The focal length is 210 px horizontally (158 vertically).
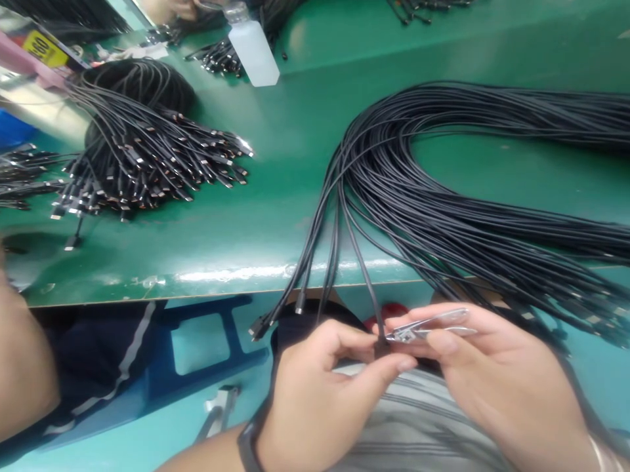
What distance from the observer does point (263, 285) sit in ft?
0.794

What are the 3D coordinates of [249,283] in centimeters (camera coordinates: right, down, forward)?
(-7.5, 7.3, 24.6)

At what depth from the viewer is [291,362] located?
140 mm

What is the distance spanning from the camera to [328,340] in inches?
5.58

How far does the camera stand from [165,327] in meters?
0.571

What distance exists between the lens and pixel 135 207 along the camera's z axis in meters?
0.327

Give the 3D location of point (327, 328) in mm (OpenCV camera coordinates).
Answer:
(9, 88, 148)

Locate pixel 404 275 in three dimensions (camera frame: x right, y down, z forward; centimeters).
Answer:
(9.5, 5.5, 21.2)

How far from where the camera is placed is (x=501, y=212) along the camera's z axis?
0.199 meters

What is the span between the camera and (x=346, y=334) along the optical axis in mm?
145

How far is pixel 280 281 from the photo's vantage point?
23.9cm

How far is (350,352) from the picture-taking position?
6.56 inches
